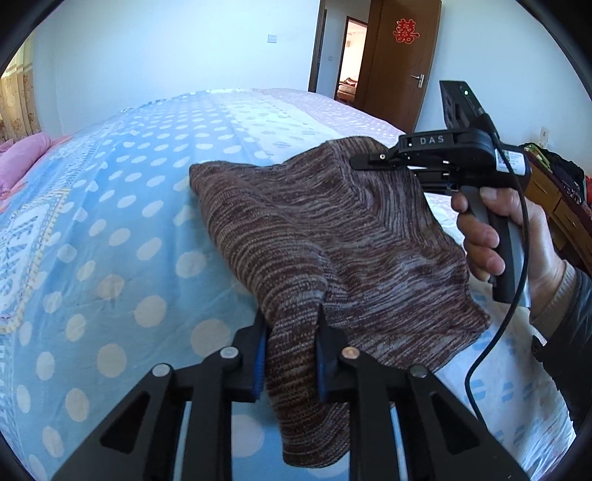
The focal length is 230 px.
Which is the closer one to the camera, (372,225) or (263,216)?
(263,216)

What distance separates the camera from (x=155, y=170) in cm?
30.6

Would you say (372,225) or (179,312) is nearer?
(179,312)

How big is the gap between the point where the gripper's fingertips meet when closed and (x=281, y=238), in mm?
43

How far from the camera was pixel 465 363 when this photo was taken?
0.132 metres

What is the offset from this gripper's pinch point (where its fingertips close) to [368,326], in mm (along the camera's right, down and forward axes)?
(52, 15, 5)

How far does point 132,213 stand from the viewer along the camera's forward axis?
23.2cm

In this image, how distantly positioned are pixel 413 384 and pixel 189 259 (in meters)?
0.195

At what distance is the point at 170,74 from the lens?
1252 mm

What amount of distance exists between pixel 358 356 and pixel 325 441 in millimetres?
56

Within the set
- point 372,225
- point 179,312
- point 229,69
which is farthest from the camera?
point 229,69

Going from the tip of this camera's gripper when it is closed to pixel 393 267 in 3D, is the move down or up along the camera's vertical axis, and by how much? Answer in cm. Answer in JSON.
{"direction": "up", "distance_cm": 2.2}

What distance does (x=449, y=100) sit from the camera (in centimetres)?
13.5

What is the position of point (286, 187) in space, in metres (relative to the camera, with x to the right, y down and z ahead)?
(-0.003, -0.062, 0.214)

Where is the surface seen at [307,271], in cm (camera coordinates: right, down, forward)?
(1.0, 1.1, 12.0)

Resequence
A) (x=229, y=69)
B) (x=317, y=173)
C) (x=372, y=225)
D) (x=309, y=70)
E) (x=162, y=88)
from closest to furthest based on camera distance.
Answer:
(x=372, y=225) → (x=317, y=173) → (x=162, y=88) → (x=229, y=69) → (x=309, y=70)

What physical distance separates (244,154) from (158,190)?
146mm

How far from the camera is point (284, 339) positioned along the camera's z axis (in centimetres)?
9.8

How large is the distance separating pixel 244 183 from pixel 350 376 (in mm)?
176

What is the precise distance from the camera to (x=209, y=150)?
0.342 meters

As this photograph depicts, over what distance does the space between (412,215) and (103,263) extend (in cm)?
31.6

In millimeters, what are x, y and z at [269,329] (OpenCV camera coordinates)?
(-9, 37, 103)

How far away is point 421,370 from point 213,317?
0.479 ft

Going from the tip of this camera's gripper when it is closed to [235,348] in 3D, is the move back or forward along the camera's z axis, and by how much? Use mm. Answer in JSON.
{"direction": "back", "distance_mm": 51}

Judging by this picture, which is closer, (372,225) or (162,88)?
(372,225)

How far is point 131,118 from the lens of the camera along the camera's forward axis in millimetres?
574

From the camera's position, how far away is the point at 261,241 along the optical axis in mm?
136
